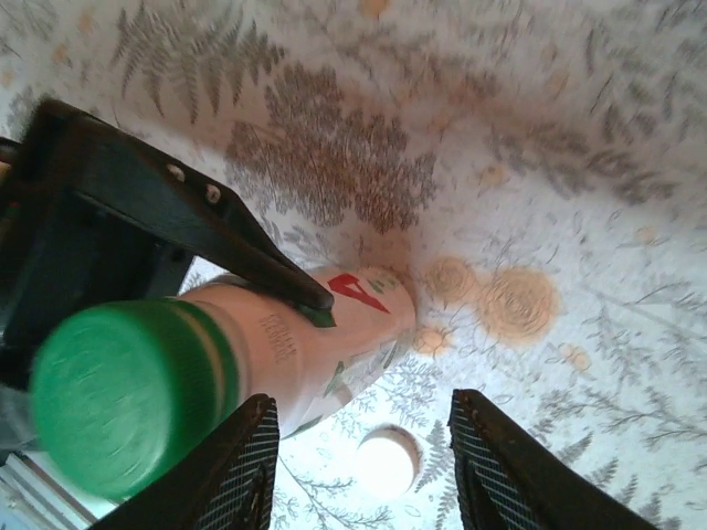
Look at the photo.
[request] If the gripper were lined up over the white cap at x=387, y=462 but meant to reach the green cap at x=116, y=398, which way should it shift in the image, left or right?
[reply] left
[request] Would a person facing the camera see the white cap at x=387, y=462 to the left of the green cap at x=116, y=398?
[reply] yes
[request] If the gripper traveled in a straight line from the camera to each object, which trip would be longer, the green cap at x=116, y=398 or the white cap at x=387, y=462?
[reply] the white cap
